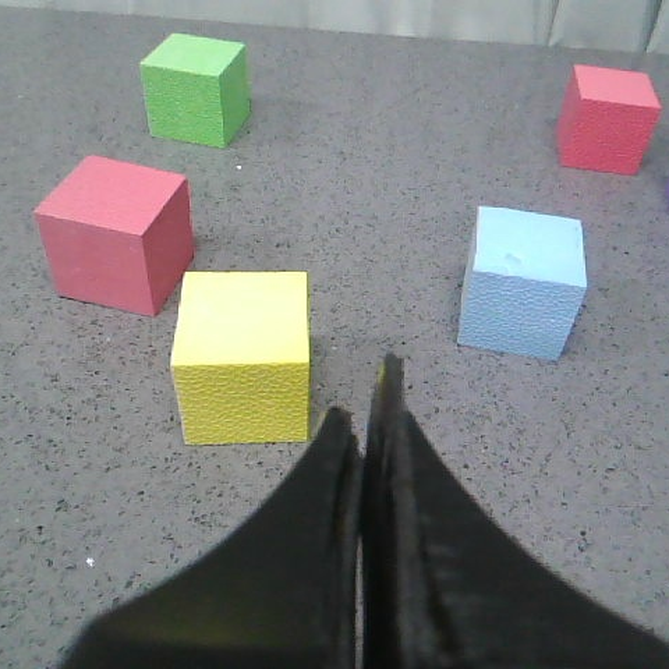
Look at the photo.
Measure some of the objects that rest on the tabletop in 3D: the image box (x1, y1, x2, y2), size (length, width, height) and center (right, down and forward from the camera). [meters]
yellow cube: [171, 272, 309, 445]; [0.059, 0.059, 0.061]; [-0.043, 0.014, 0.342] m

